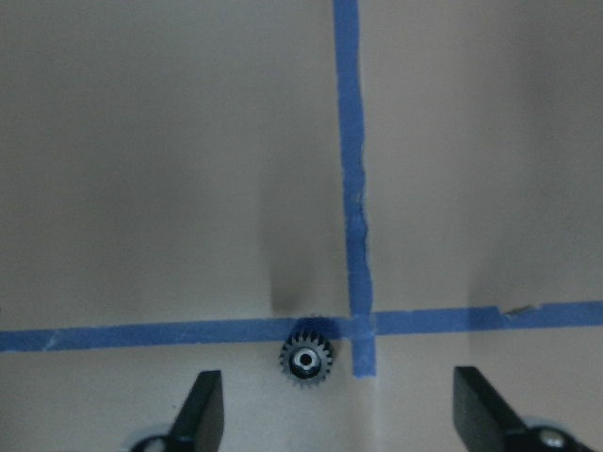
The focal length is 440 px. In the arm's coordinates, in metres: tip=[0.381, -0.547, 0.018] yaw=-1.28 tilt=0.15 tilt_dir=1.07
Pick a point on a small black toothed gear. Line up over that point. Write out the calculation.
Small black toothed gear: at (307, 358)
Where the gripper would land: (337, 361)
Error right in the picture: about -0.012 m
Error up in the picture: about 0.004 m
Picture right, in the arm's axes = (cos(yaw), sin(yaw)) = (cos(-1.28), sin(-1.28)) = (0.287, -0.958)
Picture up, in the arm's axes = (-sin(yaw), cos(yaw)) = (0.958, 0.287)
Move = error right * picture right + error up * picture up = -0.012 * (0.287, -0.958) + 0.004 * (0.958, 0.287) = (0.000, 0.013) m
Goal = tip + move = (0.381, -0.547) + (0.000, 0.013) = (0.381, -0.534) m
Distance to move = sqrt(0.000^2 + 0.013^2) = 0.013 m
Lined up already (within 0.02 m)? 0.013 < 0.02, so yes
